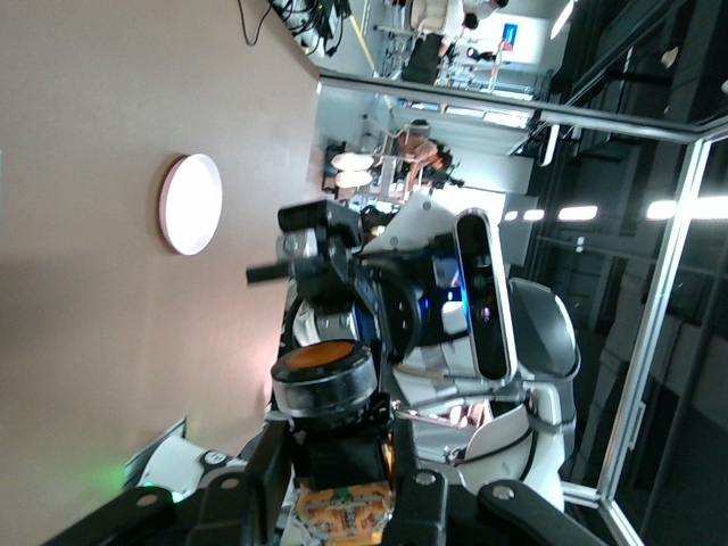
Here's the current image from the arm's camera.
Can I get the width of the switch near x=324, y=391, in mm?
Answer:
around 37 millimetres
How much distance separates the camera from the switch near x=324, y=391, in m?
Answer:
around 0.149 metres
